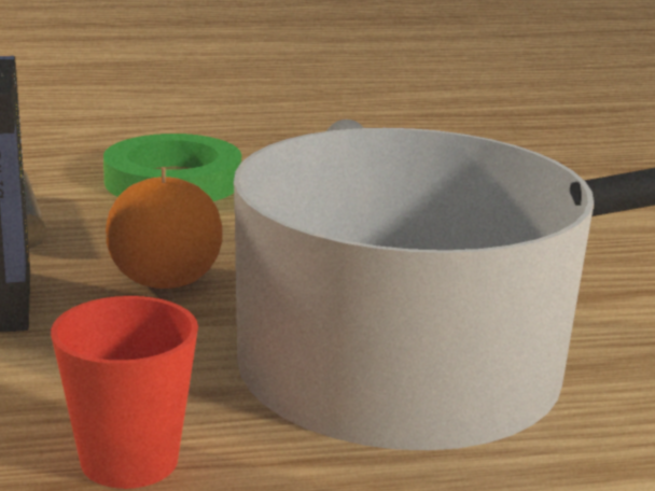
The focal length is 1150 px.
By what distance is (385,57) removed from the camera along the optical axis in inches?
54.55

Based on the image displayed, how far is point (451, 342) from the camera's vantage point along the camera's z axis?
22.81 inches

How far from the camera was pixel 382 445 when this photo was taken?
1.984 feet

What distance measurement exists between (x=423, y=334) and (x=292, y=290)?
72 millimetres

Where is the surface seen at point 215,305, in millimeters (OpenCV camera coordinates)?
(-73, 39, 752)

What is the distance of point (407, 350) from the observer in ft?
1.901

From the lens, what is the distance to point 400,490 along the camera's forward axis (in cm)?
57.1

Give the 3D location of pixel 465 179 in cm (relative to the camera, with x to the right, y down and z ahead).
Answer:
(8.9, -4.2, 73.9)

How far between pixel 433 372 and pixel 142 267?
23.7 centimetres

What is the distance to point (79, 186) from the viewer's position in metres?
0.943

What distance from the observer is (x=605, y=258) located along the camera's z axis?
849mm

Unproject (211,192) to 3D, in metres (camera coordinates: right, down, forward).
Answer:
(-0.093, -0.043, 0.920)

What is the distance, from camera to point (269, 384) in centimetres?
62.9

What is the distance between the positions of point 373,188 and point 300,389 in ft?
0.606

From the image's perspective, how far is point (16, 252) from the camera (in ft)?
2.248
